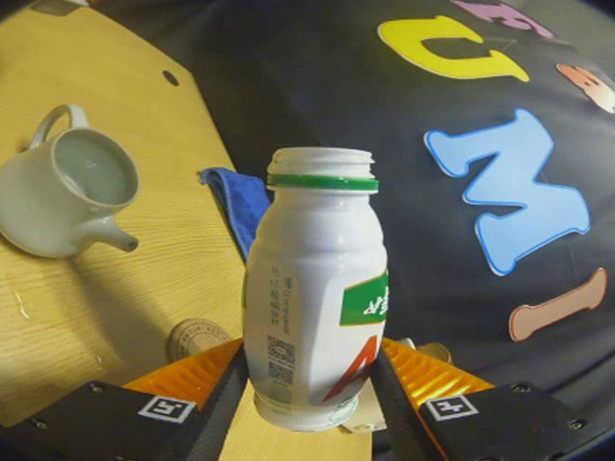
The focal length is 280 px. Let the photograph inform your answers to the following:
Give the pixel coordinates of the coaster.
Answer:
[195, 337]

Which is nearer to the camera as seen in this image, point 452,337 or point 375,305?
point 375,305

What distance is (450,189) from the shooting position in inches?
17.14

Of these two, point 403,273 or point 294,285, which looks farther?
point 403,273

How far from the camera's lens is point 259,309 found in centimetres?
10.0

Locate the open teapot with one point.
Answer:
(62, 193)

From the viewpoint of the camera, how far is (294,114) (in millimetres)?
468

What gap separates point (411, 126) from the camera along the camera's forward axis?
1.404 ft

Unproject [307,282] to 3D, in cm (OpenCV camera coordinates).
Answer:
(0.0, 1.9, 8.9)

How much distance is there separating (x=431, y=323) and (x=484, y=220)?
0.245 m

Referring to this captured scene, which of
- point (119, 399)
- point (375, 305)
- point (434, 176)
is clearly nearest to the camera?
point (119, 399)

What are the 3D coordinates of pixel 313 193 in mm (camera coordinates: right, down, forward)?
(2, -14, 92)

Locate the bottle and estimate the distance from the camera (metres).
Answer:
(314, 295), 0.090 metres

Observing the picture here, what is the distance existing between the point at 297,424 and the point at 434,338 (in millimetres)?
474

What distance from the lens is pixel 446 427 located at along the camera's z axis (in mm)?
50

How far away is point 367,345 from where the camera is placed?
4.04 inches

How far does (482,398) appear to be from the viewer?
2.38 inches

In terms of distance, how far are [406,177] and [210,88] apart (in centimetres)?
44.7

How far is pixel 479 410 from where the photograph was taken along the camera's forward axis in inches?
2.12
